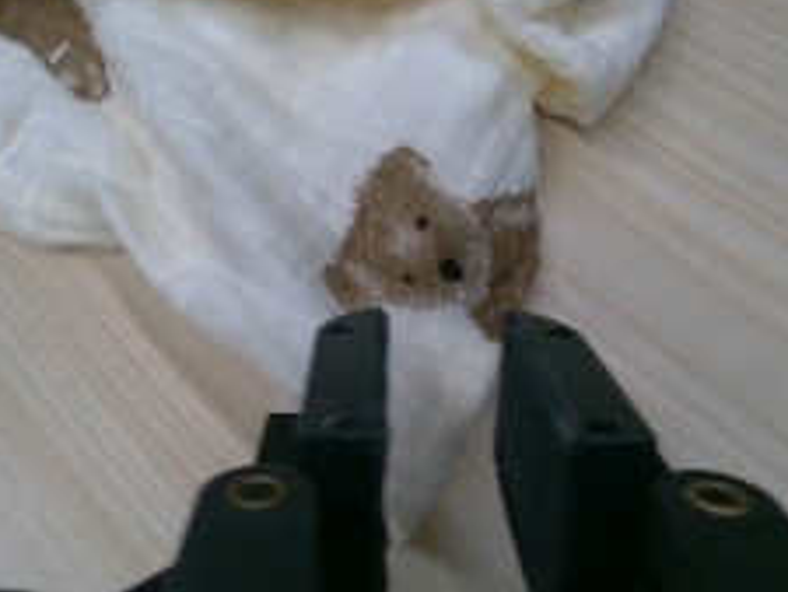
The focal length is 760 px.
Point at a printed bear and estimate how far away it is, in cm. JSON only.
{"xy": [436, 250], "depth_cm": 13.2}
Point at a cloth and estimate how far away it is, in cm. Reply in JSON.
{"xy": [222, 82], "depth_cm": 16.4}
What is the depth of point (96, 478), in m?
0.137
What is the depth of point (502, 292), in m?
0.137
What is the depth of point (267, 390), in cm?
13.8
